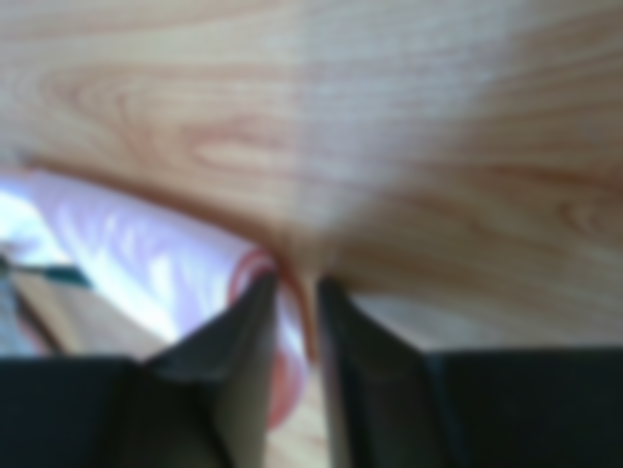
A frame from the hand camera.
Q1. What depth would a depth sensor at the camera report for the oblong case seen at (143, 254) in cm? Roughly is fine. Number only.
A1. 19

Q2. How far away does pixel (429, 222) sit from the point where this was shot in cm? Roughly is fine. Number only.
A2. 11

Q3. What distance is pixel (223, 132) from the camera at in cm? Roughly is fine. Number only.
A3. 15

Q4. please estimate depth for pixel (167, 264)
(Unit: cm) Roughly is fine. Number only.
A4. 18

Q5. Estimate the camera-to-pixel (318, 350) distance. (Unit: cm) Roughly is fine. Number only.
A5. 17

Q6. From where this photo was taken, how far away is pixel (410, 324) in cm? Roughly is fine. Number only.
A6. 14

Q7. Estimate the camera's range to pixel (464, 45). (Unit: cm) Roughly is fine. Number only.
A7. 9

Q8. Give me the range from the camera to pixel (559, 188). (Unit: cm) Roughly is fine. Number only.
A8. 9

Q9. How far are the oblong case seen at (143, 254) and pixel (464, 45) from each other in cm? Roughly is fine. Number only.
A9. 15

